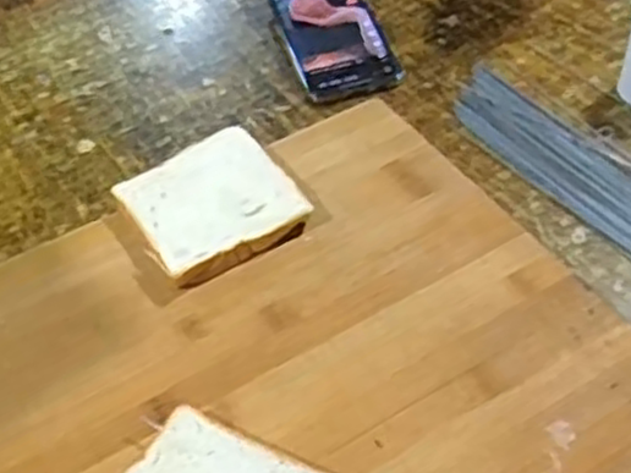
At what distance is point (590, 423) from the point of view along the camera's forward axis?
0.46 metres

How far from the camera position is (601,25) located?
2.327 feet

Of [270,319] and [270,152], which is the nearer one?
[270,319]

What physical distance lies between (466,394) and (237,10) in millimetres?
410

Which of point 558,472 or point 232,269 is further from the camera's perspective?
point 232,269

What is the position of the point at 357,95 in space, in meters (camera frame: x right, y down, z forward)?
(0.032, -0.107, 0.668)

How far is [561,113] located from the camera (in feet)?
2.10

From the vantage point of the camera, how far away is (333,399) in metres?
0.47

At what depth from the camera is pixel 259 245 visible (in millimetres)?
538

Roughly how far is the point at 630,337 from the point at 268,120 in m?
0.30

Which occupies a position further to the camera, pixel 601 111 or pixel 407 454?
pixel 601 111

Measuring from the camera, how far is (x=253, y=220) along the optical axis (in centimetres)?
54.2

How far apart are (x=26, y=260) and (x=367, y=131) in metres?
0.24

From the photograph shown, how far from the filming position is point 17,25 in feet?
2.42

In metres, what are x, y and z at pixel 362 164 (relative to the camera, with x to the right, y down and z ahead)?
(0.031, -0.048, 0.589)

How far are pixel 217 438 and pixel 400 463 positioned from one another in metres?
0.09

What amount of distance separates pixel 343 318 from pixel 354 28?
0.912 feet

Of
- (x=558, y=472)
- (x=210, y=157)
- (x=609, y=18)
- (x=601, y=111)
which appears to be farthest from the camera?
(x=609, y=18)

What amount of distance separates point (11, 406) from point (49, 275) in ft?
0.31

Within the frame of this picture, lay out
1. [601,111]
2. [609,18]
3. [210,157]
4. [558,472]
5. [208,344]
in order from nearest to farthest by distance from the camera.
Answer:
[558,472] < [208,344] < [210,157] < [601,111] < [609,18]

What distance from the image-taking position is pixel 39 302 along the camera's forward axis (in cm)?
52.3

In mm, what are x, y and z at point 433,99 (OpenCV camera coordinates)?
(87, -102, 654)

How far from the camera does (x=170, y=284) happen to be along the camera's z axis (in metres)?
0.53
